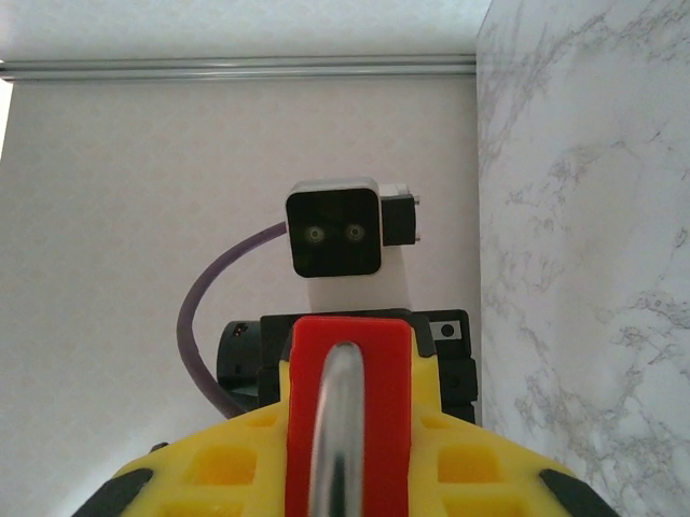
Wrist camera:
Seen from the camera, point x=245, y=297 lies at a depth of 0.797 metres.
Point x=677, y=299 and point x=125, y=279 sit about 0.837 metres from each other.
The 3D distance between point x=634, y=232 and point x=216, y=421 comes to 0.725 metres.
